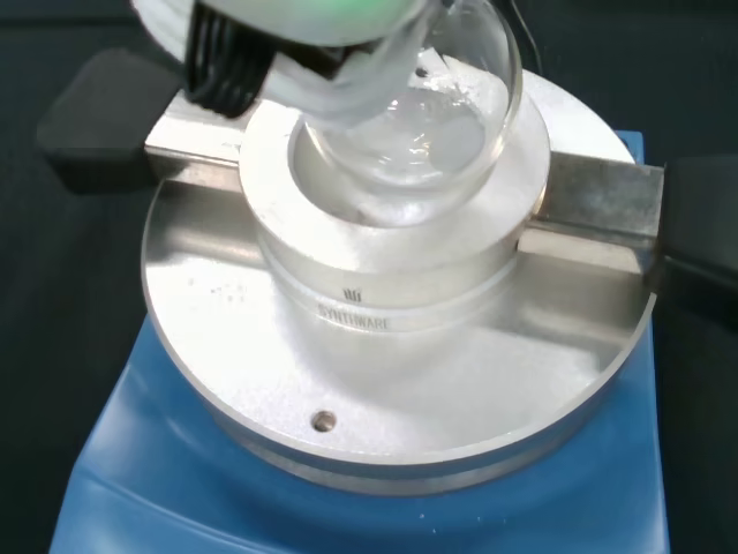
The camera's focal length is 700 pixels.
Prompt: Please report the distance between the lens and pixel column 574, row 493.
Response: I'd say 18.7 cm.

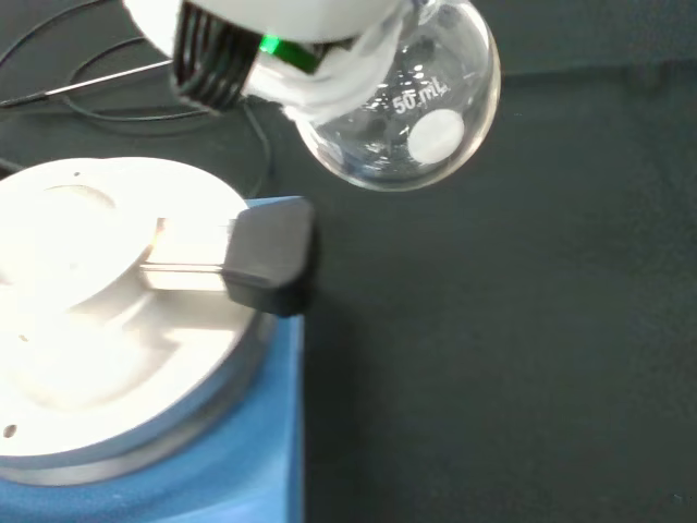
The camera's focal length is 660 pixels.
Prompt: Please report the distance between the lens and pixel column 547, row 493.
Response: I'd say 28.7 cm.

